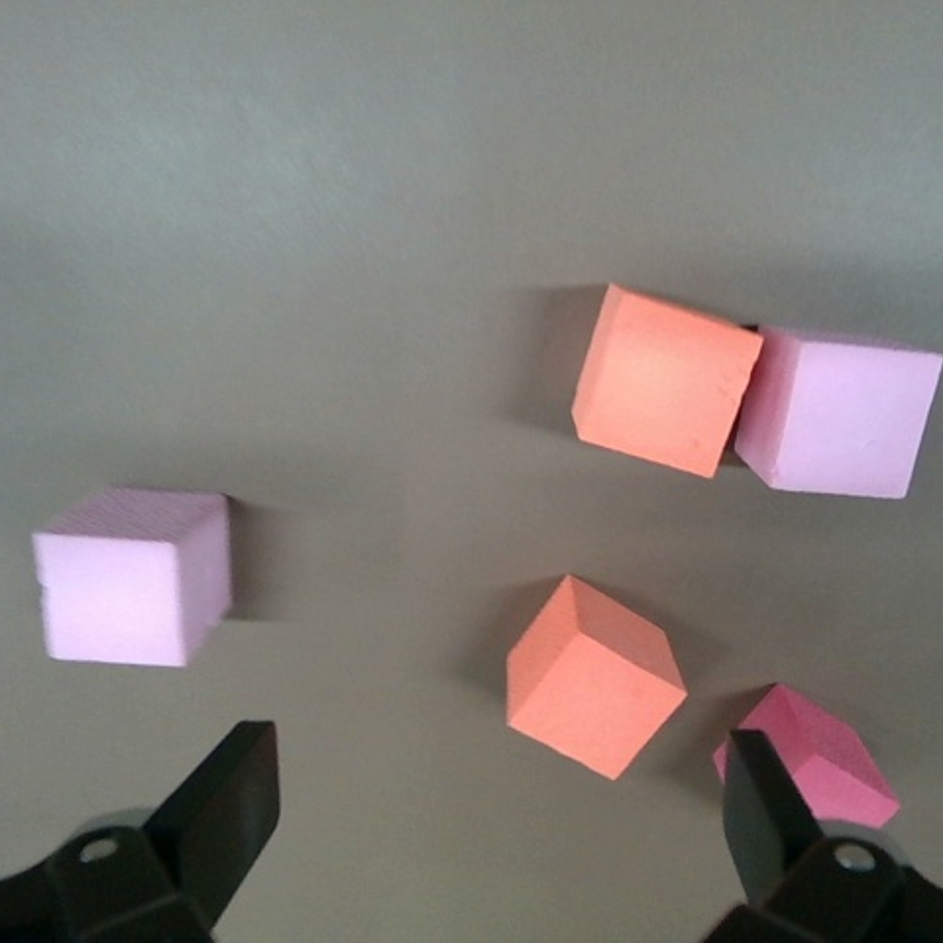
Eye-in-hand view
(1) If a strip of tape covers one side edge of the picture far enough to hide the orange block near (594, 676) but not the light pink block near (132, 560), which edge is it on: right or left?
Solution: right
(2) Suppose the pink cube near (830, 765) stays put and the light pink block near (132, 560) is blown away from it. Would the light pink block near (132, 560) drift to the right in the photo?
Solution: no
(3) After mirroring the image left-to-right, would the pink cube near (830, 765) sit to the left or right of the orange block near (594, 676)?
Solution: left
